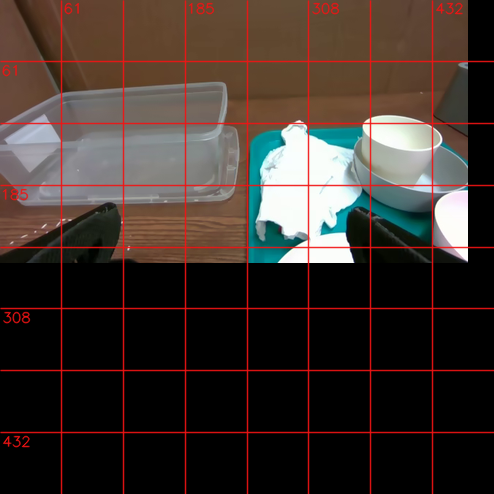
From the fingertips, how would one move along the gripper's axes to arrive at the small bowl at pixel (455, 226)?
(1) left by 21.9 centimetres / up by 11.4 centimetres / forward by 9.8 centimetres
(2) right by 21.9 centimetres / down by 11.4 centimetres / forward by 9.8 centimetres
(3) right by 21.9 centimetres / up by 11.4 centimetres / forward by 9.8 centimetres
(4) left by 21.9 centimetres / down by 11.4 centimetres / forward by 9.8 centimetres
(2)
